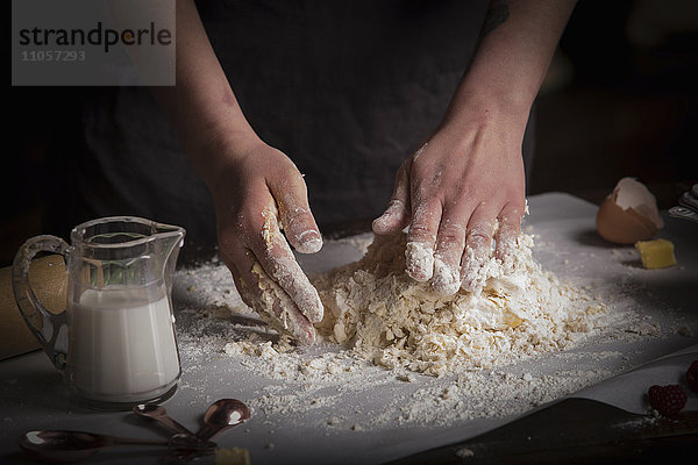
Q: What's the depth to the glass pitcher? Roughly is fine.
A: 0.73 m.
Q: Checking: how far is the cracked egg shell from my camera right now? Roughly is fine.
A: 1.04 m.
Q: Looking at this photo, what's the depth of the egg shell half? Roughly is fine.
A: 1.04 m.
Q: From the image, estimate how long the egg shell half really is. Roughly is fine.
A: 0.06 m.
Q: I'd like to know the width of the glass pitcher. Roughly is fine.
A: 0.12 m.
